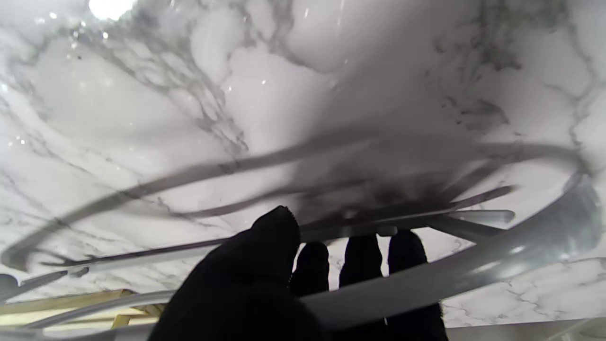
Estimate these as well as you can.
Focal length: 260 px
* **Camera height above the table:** 0.084 m
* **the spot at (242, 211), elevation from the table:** 0.000 m
